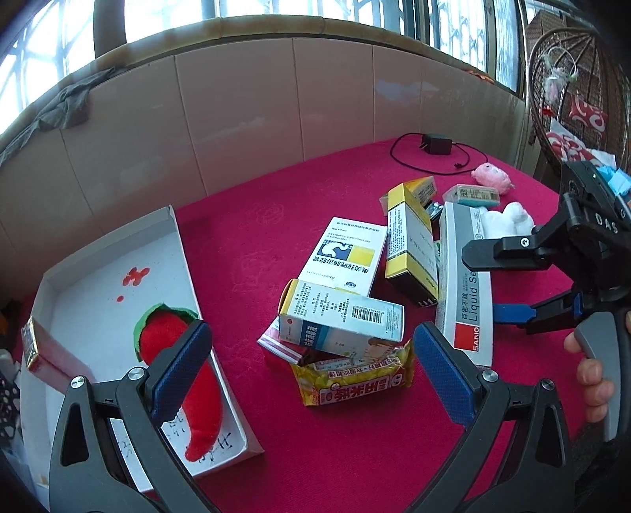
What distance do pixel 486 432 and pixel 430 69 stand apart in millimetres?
790

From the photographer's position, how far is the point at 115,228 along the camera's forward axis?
30.1cm

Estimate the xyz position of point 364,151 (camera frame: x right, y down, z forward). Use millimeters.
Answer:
(113, -229, 478)

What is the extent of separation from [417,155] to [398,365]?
0.468 meters

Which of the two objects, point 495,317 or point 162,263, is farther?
point 162,263

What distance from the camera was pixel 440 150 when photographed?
461 mm

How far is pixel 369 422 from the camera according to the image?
136 millimetres

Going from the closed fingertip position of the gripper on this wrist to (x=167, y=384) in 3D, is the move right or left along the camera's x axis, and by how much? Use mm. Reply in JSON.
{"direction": "left", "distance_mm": 50}

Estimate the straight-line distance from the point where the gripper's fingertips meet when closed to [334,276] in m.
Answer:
0.046

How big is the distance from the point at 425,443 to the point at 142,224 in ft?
1.267

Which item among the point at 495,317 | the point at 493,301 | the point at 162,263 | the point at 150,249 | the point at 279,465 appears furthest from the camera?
the point at 150,249

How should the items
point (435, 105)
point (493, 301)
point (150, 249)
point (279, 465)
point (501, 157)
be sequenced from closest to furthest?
point (279, 465) < point (493, 301) < point (150, 249) < point (435, 105) < point (501, 157)

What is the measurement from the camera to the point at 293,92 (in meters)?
0.355

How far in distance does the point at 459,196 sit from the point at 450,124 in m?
0.643

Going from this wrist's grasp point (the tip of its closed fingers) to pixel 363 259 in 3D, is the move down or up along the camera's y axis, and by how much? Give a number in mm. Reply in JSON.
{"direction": "up", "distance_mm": 35}

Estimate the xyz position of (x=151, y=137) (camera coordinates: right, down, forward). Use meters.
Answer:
(-0.237, -0.179, 0.269)

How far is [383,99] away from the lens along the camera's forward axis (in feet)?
1.523

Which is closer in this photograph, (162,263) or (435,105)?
(162,263)

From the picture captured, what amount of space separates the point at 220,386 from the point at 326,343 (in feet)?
0.268

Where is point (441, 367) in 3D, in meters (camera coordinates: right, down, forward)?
(0.051, 0.043, 0.080)

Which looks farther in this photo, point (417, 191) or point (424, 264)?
point (417, 191)

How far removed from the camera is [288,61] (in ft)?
1.027

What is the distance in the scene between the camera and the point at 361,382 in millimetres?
135

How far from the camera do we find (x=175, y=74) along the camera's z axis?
23.2 centimetres

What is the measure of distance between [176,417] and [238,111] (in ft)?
1.330

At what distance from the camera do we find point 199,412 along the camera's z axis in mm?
116

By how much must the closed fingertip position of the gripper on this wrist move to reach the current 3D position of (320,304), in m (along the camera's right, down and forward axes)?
(0.005, -0.010, -0.001)
